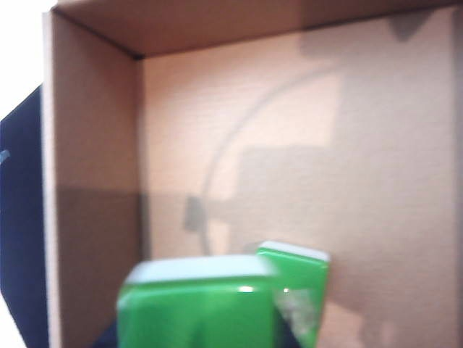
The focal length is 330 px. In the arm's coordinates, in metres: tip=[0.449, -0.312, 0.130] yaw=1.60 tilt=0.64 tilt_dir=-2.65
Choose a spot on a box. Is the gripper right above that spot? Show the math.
Box: pixel (211, 127)
Spot straight below the gripper: (205, 306)
Gap right in the picture ≈ -0.031 m
Gap up in the picture ≈ 0.068 m
Picture right, in the arm's axes = (cos(yaw), sin(yaw)) = (cos(1.60), sin(1.60)) = (-0.029, 1.000)
Picture up, in the arm's axes = (-sin(yaw), cos(yaw)) = (-1.000, -0.029)
Move = gap right * picture right + gap up * picture up = -0.031 * (-0.029, 1.000) + 0.068 * (-1.000, -0.029) = (-0.067, -0.033) m
New position = tip + move = (0.449, -0.312) + (-0.067, -0.033) = (0.382, -0.345) m
Length of the move = sqrt((-0.067)^2 + (-0.033)^2) = 0.075 m
Lined up (within 0.02 m)? 0.075 >= 0.02, so no
